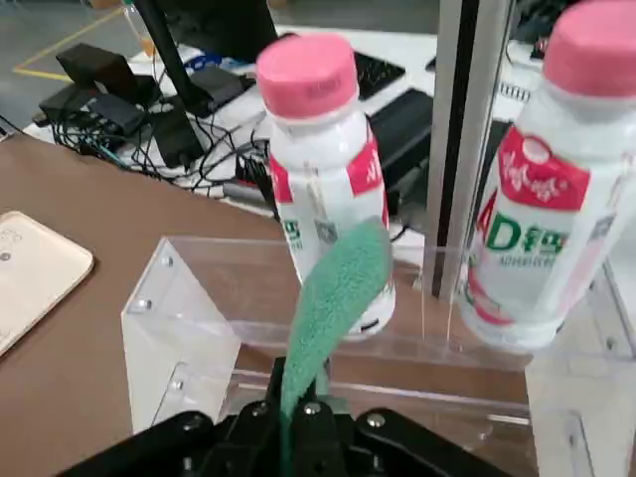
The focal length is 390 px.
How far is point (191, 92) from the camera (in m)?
0.898
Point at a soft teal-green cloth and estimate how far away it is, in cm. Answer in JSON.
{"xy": [348, 278], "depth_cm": 14.8}
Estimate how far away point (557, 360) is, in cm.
23.9
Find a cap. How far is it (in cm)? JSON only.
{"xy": [305, 74], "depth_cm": 14.2}
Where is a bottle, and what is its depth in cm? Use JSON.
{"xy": [325, 171], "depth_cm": 16.7}
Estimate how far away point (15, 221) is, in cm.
73.2
